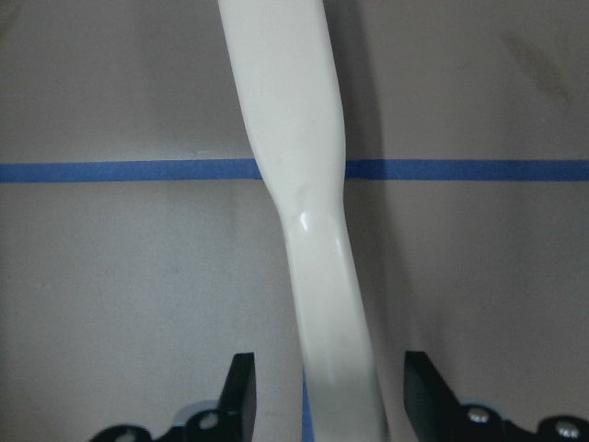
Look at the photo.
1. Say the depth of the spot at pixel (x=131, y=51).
Around 217 millimetres
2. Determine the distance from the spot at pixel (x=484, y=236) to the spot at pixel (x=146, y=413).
Around 192 millimetres
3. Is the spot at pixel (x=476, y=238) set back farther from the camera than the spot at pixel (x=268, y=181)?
Yes
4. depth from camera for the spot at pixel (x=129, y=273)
Around 219 millimetres
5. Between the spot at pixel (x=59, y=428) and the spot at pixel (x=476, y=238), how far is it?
Around 234 millimetres
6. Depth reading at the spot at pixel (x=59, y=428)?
Around 222 millimetres
